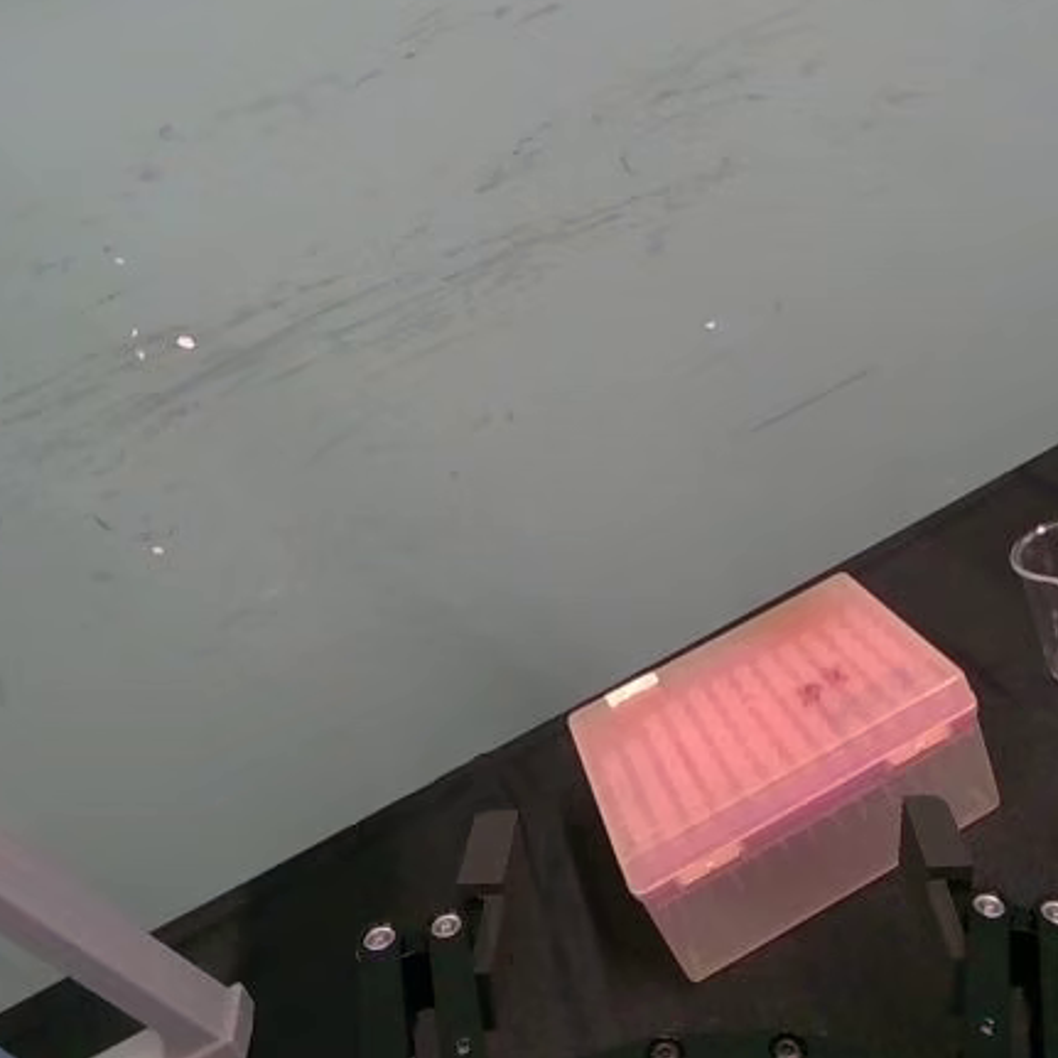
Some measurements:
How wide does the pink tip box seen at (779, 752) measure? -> 11.5cm.
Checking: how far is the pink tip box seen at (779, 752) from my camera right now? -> 29.6cm.
